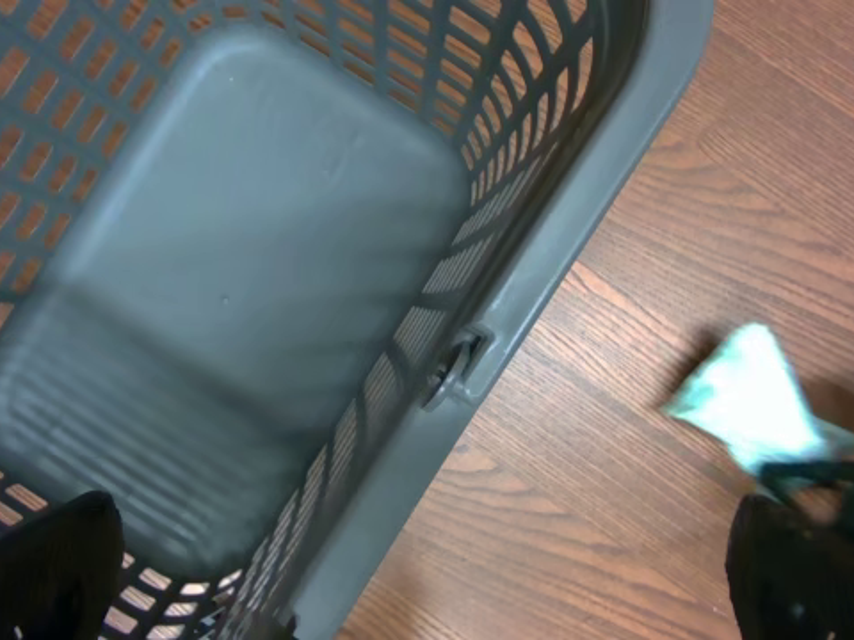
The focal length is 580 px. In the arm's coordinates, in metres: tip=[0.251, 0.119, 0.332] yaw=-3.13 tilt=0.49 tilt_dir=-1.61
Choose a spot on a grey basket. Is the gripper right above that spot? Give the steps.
Grey basket: pixel (326, 171)
Spot straight below the gripper: (408, 448)
Gap right in the picture ≈ -0.058 m
Gap up in the picture ≈ 0.153 m
Picture right, in the arm's axes = (cos(yaw), sin(yaw)) = (cos(-3.13), sin(-3.13)) = (-1.000, -0.012)
Picture up, in the arm's axes = (-sin(yaw), cos(yaw)) = (0.012, -1.000)
Move = gap right * picture right + gap up * picture up = -0.058 * (-1.000, -0.012) + 0.153 * (0.012, -1.000) = (0.060, -0.152) m
New position = tip + move = (0.251, 0.119) + (0.060, -0.152) = (0.311, -0.033) m
Distance to move = sqrt(0.060^2 + (-0.152)^2) = 0.163 m
Lined up (within 0.02 m)? 0.163 >= 0.02, so no
